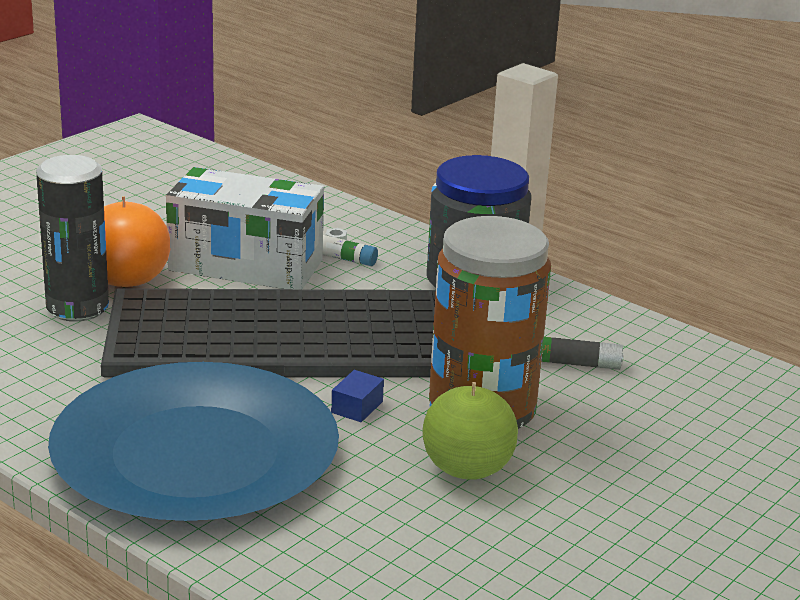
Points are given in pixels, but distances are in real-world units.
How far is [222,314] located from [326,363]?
11.3 centimetres

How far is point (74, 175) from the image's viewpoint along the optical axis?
122.6cm

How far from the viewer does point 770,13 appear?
184.93 inches

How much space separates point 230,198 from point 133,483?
34.5cm

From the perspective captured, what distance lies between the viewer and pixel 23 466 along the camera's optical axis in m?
1.09

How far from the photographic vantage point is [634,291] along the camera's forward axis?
3.04 m

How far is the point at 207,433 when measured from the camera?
44.76 inches

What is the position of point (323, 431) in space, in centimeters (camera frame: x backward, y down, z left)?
(-112.6, 9.8, 5.7)

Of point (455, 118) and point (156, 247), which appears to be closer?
point (156, 247)

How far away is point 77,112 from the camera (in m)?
3.04

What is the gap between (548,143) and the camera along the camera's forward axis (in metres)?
2.62

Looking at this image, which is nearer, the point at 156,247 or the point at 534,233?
the point at 534,233

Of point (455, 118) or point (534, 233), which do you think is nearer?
point (534, 233)

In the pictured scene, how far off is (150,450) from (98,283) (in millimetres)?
218

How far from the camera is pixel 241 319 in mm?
1268

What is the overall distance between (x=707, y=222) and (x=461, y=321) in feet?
7.65

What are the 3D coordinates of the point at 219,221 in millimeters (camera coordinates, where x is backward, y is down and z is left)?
(-1340, -69, 160)
